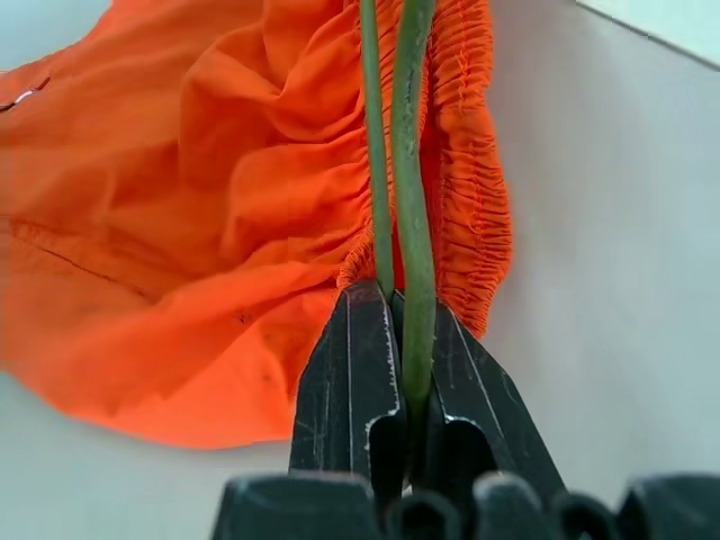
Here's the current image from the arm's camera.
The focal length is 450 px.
The spot at x=155, y=268 and the spot at x=145, y=387: distance in centimetres? Leave out the unit. -> 4.9
Is the distance from the camera to the spot at x=145, y=387 smaller than the distance from the camera to the spot at x=155, y=268? (yes/no) -> Yes.
The spot at x=269, y=345 — depth in centimetres? Leave out the unit. -> 12.3
which one is more distant the spot at x=474, y=36 or the spot at x=207, y=21 -> spot at x=207, y=21
The spot at x=349, y=149: less than 9.4 cm from camera? (yes/no) -> No.
Checking: how far is the spot at x=117, y=151 from my camera right now in centimetres? Leave out the unit. -> 19.4
